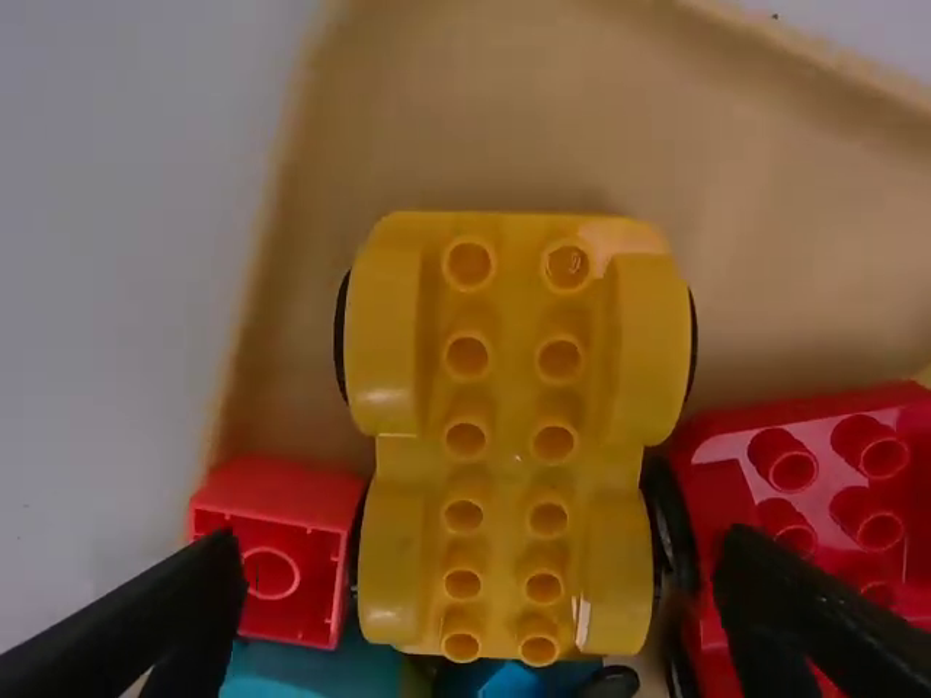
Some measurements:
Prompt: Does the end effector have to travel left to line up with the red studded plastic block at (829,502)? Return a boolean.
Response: false

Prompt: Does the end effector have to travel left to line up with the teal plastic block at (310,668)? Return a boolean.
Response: true

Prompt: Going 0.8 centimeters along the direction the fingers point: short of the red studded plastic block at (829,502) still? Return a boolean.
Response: true

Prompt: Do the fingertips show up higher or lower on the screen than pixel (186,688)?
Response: higher

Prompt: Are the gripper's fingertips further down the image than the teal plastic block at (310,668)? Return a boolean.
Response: false

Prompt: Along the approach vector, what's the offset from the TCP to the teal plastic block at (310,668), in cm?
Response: 0.7

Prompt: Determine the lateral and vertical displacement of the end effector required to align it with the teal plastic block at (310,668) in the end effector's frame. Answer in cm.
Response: left by 3.6 / down by 3.9

